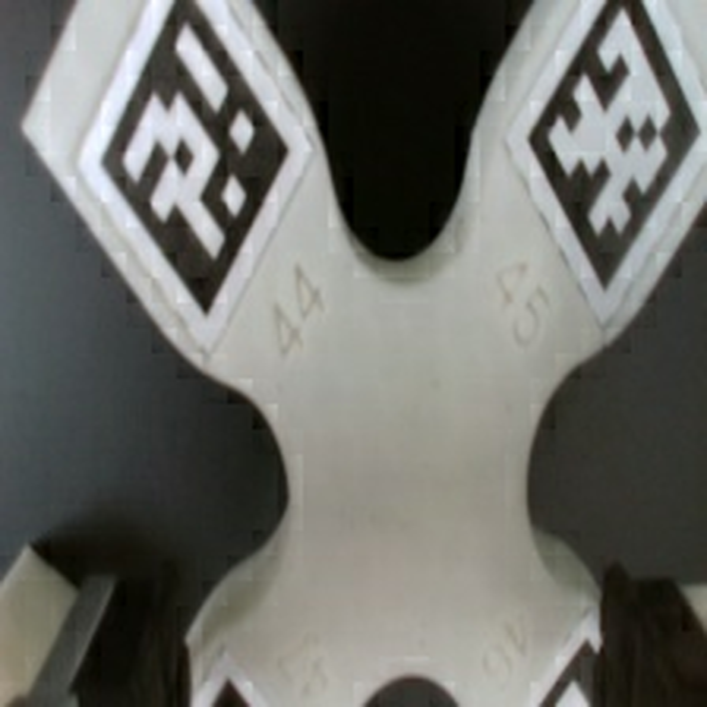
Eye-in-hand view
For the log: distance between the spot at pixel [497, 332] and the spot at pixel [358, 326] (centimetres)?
2.3 cm.
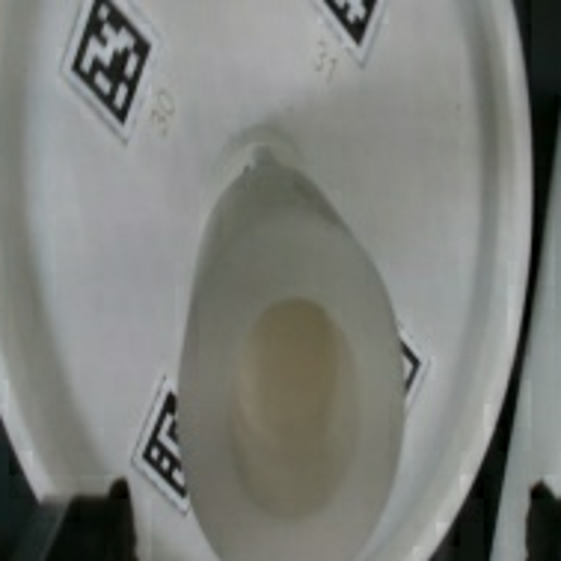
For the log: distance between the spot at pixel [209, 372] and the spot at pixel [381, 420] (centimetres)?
3.5 cm.
